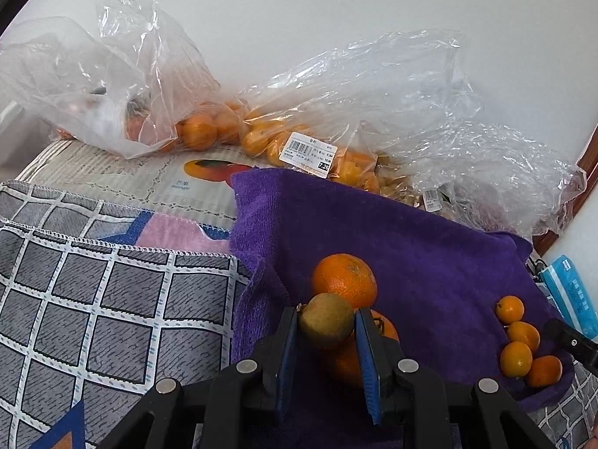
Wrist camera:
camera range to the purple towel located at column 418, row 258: 25 centimetres
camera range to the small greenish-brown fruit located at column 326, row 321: 11 centimetres
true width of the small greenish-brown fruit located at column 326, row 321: 2 centimetres
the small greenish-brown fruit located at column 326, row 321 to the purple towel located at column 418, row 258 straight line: 17 centimetres
